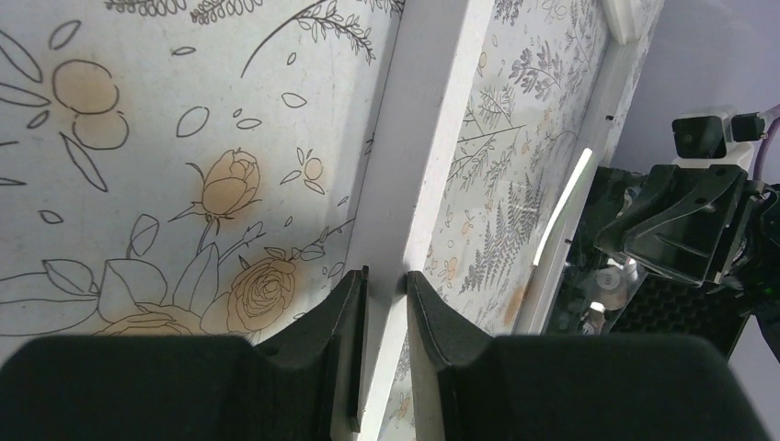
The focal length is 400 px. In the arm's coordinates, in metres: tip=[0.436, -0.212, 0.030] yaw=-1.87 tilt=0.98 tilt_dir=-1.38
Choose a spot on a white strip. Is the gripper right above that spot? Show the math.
White strip: at (586, 155)
Spot straight below the gripper: (386, 274)
Offset right in the picture ~ 0.340 m
Offset up in the picture ~ -0.036 m, after correcting for the viewing angle (in raw pixels, the point is above the landing spot)
Picture right, in the arm's axes = (cos(yaw), sin(yaw)) = (cos(-1.87), sin(-1.87)) = (-0.295, -0.956)
Picture up, in the arm's axes = (-sin(yaw), cos(yaw)) = (0.956, -0.295)
Move = offset right * picture right + offset up * picture up = 0.340 * (-0.295, -0.956) + (-0.036) * (0.956, -0.295) = (-0.135, -0.314) m
Goal = tip + move = (0.436, -0.212) + (-0.135, -0.314) = (0.301, -0.526) m
Length of the move = sqrt((-0.135)**2 + (-0.314)**2) = 0.342 m
Lined up (within 0.02 m)? 0.342 >= 0.02, so no
